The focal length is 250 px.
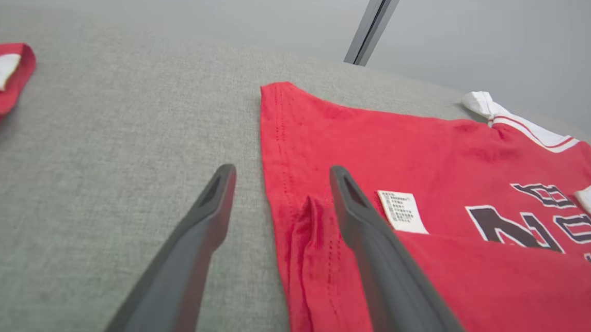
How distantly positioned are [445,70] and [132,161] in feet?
2.589

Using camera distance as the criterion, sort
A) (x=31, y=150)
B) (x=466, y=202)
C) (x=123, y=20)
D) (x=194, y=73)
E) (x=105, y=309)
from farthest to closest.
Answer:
(x=123, y=20), (x=194, y=73), (x=466, y=202), (x=31, y=150), (x=105, y=309)

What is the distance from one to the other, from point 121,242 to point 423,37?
740 mm

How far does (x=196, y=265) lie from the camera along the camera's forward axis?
0.226 feet

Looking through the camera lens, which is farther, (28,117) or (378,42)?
(378,42)

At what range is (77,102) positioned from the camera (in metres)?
0.162

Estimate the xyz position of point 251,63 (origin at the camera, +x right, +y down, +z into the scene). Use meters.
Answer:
(-0.047, -0.109, 0.265)

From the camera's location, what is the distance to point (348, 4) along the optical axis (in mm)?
552

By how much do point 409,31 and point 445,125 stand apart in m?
0.472

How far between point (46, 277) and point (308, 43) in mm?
631

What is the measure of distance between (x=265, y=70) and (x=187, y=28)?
0.431 m

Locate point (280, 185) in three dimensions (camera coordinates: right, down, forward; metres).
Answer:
(-0.009, 0.012, 0.154)

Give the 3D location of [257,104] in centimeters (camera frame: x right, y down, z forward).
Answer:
(-3.2, -5.1, 21.0)

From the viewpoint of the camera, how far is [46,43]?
0.202 metres

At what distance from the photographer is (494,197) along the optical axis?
0.206 m

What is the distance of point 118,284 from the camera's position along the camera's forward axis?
0.104 m

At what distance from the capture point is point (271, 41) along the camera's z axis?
1.950 ft

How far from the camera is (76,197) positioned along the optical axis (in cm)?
12.1

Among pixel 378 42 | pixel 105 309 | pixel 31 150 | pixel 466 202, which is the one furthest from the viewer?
pixel 378 42

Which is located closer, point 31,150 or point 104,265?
point 104,265

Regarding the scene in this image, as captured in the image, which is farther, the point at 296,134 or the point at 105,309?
the point at 296,134

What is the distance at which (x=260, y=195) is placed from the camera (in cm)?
14.9

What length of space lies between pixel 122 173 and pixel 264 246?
8.7 cm
